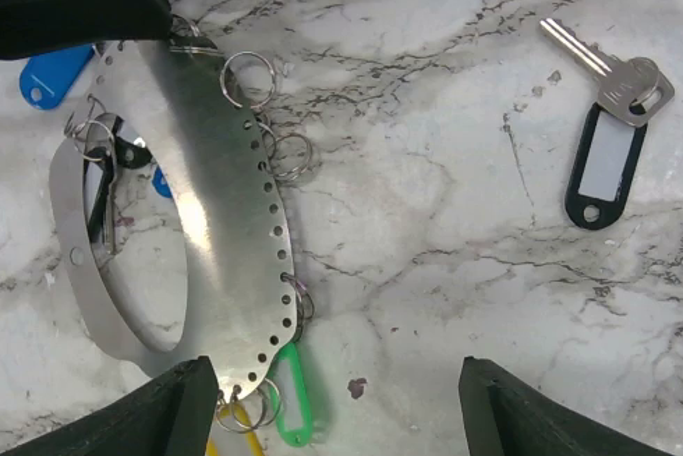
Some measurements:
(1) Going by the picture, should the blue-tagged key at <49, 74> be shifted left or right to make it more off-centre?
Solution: left
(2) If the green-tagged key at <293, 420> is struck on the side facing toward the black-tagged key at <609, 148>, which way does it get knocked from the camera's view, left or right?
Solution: left
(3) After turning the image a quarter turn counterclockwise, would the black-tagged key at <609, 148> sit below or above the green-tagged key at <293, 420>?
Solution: above
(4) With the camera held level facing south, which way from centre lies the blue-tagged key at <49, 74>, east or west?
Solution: east
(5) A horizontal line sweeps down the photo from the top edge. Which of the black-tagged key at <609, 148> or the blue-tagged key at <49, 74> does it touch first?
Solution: the blue-tagged key
